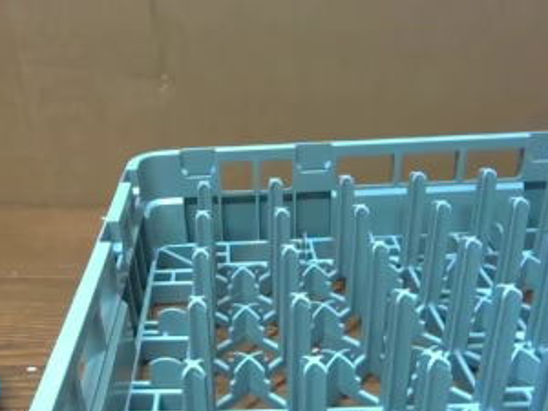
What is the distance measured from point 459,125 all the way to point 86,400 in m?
0.446

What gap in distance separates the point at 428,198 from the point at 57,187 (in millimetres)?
391

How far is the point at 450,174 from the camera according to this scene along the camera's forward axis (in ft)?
1.717

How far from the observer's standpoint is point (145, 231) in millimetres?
473

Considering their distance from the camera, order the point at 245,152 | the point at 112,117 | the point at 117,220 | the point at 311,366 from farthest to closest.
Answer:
the point at 112,117
the point at 245,152
the point at 117,220
the point at 311,366

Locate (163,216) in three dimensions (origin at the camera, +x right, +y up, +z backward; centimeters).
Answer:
(-9.4, -0.9, -49.6)

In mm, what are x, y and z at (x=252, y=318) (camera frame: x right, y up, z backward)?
(-15, -76, -399)

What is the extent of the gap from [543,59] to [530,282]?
0.222 m

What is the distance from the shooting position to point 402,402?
0.328m

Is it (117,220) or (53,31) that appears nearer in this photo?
(117,220)

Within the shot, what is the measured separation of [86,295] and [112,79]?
0.351 meters

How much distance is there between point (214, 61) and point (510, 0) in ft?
0.864

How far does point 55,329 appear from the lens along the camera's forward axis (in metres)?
0.434

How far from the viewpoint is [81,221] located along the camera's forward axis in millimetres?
608

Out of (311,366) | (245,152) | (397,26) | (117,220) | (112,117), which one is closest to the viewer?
(311,366)

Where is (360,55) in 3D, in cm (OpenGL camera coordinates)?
(7.8, 13.8, -56.5)

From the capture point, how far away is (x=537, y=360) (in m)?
0.382

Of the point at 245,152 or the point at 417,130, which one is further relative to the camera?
the point at 417,130

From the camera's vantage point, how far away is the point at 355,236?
41.5cm

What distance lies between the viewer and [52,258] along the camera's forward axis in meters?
0.536

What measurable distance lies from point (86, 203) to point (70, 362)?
428 millimetres

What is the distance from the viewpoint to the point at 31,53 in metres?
0.581

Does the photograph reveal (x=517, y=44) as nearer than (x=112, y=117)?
Yes
